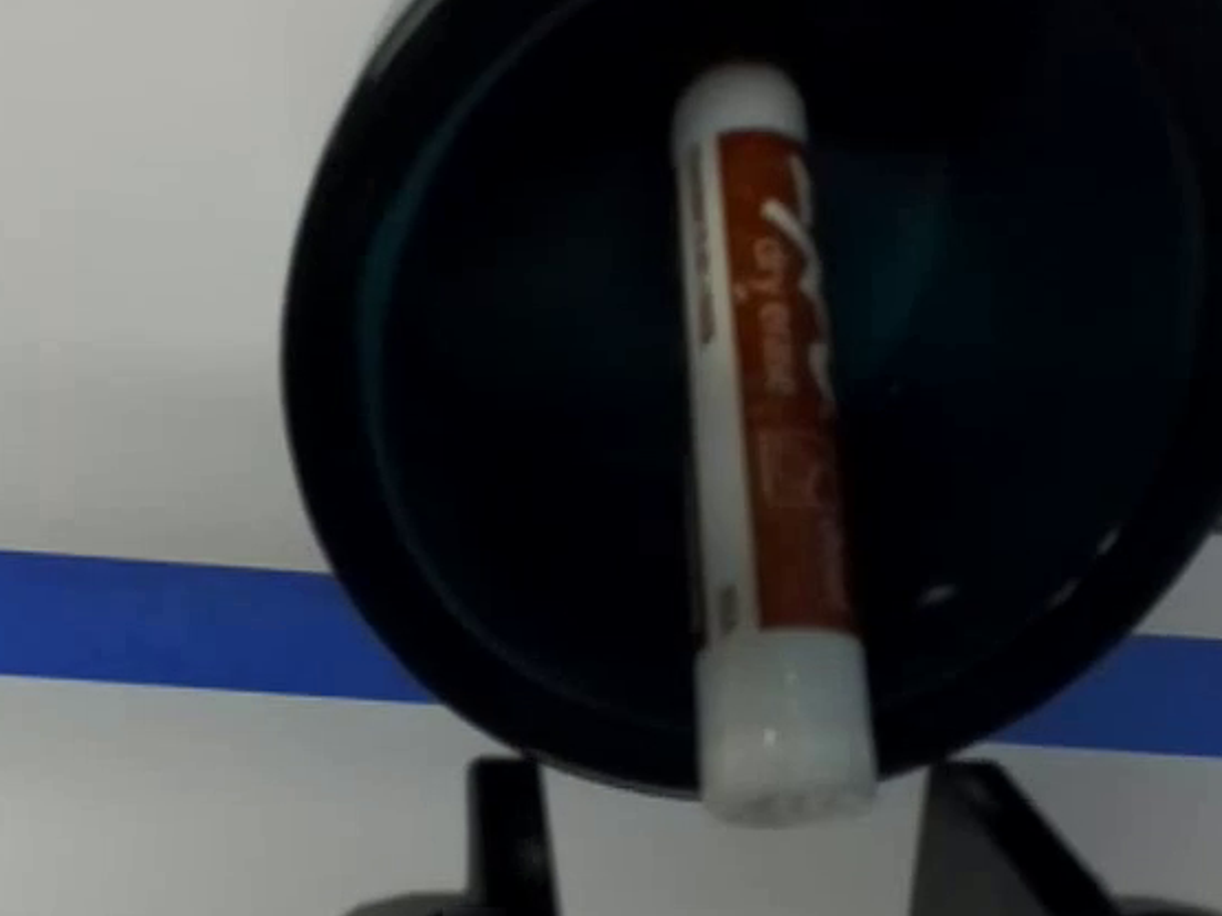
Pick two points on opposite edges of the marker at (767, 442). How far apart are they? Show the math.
Actual size ≈ 1.6 cm
Edge pixels: (692, 446), (835, 440)
Apparent size = √((835 - 692)² + (446 - 440)²) = 143 px
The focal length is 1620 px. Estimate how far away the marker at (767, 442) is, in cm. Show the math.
Distance from the camera = focal length × actual size / apparent size = 1620 × 1.6 / 143 = 18.1 cm
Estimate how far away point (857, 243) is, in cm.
23.3
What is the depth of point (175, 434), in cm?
25.9
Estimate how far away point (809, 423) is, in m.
0.18
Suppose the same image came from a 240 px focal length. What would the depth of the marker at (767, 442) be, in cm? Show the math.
Distance from the camera = focal length × actual size / apparent size = 240 × 1.6 / 143 = 2.7 cm
